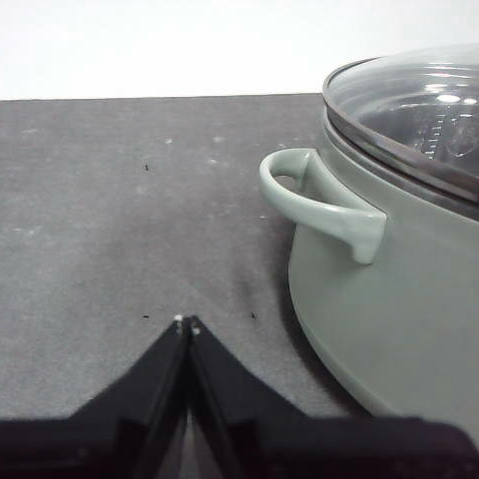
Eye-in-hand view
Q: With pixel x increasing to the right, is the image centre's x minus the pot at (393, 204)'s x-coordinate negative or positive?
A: negative
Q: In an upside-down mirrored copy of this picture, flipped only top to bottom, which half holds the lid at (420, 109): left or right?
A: right
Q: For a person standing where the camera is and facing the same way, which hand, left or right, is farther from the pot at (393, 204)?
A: left
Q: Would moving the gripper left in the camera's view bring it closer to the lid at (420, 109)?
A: no
